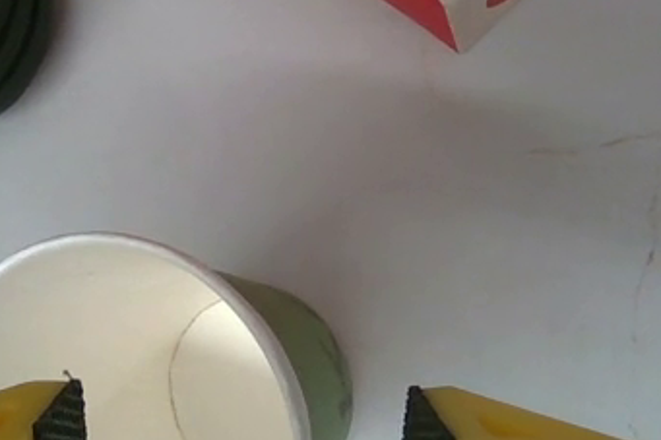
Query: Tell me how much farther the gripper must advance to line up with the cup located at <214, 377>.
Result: 12 cm
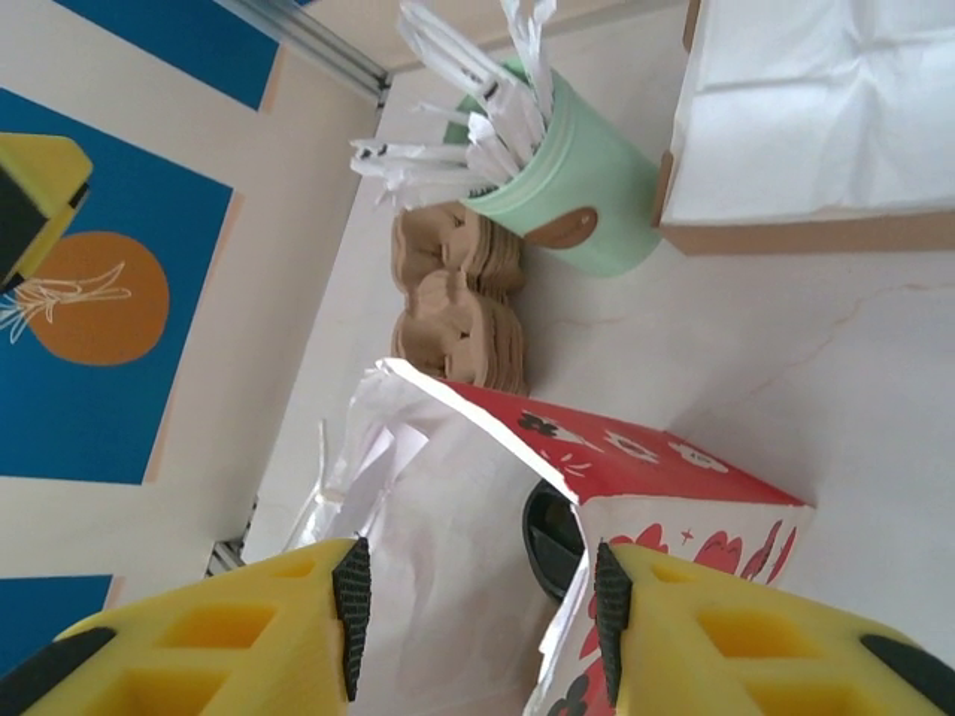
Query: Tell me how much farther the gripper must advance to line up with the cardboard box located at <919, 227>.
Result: 25 cm
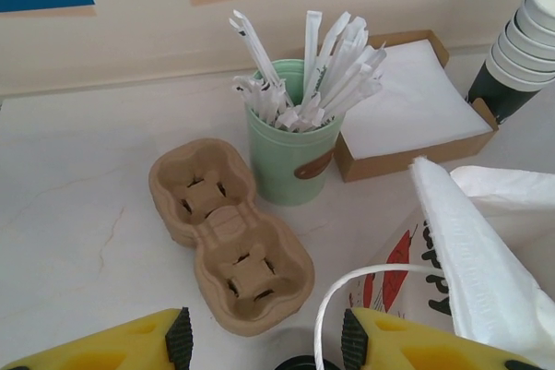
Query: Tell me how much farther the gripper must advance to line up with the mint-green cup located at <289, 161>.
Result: 30 cm
